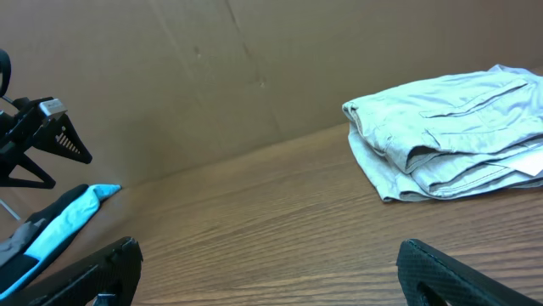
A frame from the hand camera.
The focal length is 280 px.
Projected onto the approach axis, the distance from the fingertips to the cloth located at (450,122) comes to 29.4 centimetres.
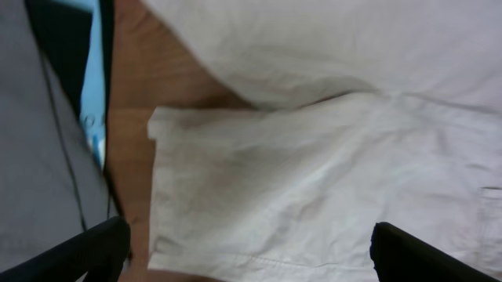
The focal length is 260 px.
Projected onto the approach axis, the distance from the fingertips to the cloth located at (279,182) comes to 22.6 centimetres.
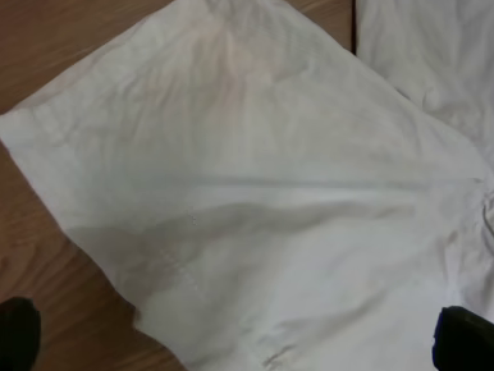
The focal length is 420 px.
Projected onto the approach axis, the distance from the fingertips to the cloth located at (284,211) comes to 24.4 centimetres.
